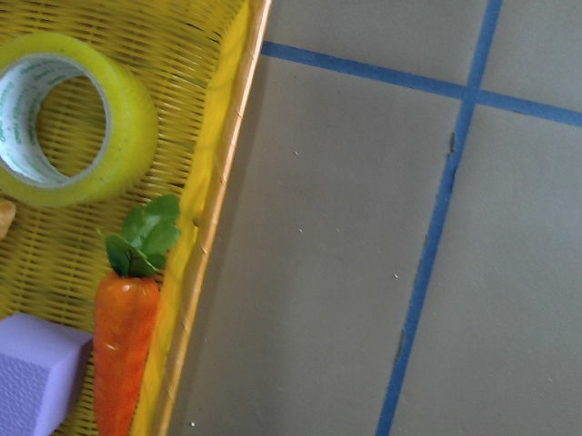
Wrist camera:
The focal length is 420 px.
Quick sanity check: pixel [396, 260] more than 6 in out from the camera? Write 1 for yes and 0 for no.
1

What is the distance between the camera and pixel [371, 188]? Tell me briefly.
Depth: 12.2 in.

Can you tell how far pixel [384, 97] is from the camera? Answer in a sentence.
It's 12.1 in away.

Given pixel [205, 242] and pixel [265, 383], return the one closer to the camera. Answer in a sentence.
I'd say pixel [205, 242].

Measure how far pixel [205, 242] and pixel [371, 188] are from each other. Tell me briefly.
Roughly 5.1 in.

What's the z-distance of pixel [337, 199] from the camera? Answer in a sentence.
Pixel [337, 199] sits about 12.3 in away.

In the actual world, pixel [384, 97] is how far from pixel [396, 260]? Tell me briefly.
Looks like 4.7 in.

